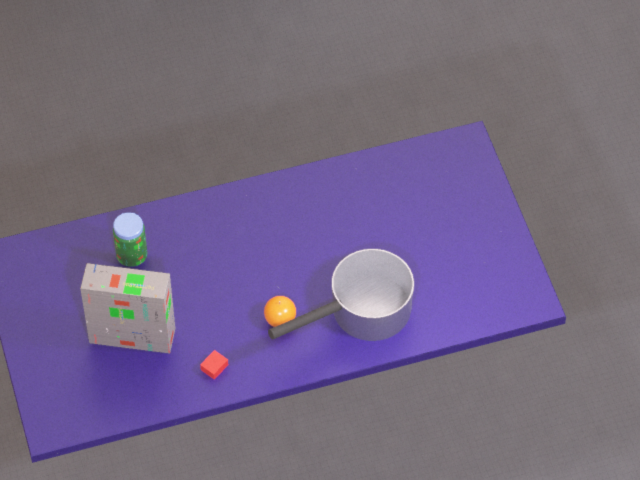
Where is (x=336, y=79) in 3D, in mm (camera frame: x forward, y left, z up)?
(6221, -45, 442)

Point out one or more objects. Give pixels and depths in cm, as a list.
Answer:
- block (214, 364): 465.4 cm
- pot (364, 297): 476.5 cm

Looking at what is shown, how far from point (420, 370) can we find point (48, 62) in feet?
4.630

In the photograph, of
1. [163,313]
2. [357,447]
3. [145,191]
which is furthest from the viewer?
[145,191]

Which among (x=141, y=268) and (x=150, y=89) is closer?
(x=141, y=268)

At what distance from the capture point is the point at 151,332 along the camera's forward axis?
463.4cm

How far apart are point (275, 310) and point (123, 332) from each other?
31.7 centimetres

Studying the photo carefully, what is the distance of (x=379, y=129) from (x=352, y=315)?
155.1 cm

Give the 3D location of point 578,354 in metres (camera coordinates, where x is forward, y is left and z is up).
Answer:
(5.726, -0.655, -0.290)

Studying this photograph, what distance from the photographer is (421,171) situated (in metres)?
4.953

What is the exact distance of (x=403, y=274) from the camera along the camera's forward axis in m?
4.736

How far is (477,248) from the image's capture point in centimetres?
483.9

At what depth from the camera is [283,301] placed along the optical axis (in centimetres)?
469.3

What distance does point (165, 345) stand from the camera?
4.669m

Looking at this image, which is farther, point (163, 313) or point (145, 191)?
point (145, 191)

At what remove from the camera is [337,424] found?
5.614 meters

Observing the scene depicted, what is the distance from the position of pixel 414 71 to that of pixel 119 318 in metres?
1.869

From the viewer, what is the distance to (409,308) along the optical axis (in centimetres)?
469.7
